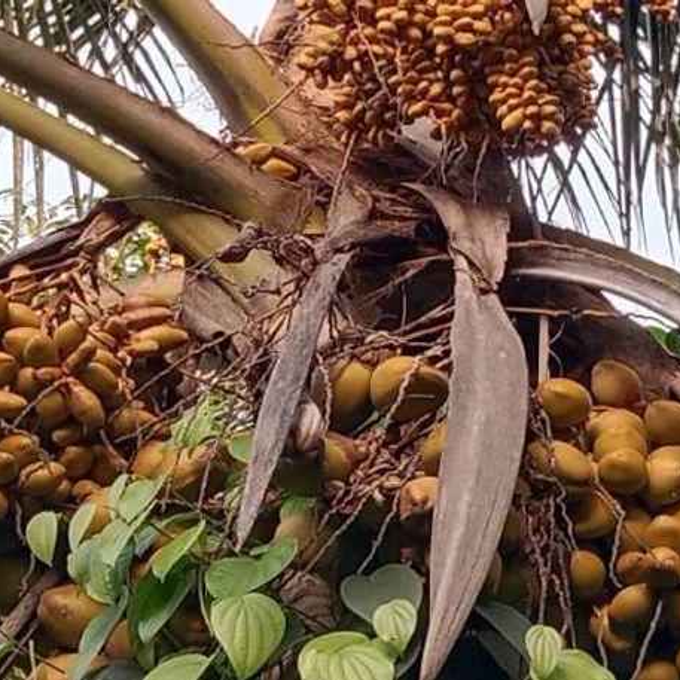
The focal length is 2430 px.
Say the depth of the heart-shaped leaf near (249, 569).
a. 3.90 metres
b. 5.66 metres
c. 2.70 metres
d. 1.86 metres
c.
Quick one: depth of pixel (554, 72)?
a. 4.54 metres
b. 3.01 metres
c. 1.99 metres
b.
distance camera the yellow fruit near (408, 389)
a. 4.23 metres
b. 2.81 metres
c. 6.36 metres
b.
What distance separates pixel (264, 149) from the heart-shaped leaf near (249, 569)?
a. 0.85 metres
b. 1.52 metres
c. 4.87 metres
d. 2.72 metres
a.
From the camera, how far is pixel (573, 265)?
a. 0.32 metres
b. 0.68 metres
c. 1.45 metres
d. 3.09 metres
d.
